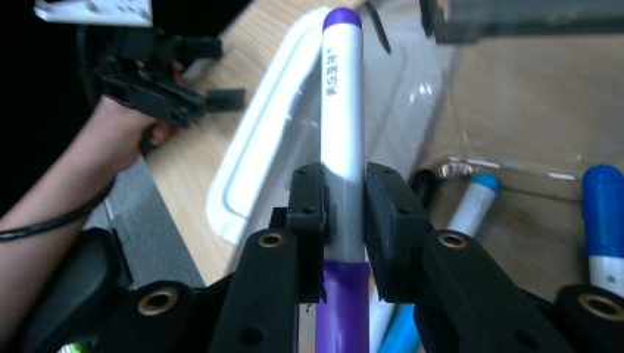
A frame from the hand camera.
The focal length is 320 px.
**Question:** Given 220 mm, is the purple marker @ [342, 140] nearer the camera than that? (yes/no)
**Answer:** Yes

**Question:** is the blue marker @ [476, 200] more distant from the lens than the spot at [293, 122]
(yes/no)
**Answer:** No

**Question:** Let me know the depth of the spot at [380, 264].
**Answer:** Approximately 82 mm.

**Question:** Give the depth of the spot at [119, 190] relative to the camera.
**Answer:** The spot at [119, 190] sits about 1577 mm away.

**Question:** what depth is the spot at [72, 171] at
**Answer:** Approximately 329 mm.

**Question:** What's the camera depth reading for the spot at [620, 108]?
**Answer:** It's about 187 mm away.

